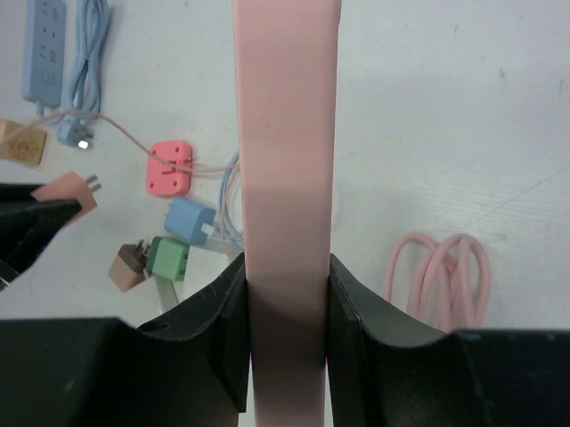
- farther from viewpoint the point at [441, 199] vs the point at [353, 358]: The point at [441, 199]
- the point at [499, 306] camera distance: 27.1 cm
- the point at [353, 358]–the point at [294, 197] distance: 4.7 cm
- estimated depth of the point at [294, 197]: 10.2 cm
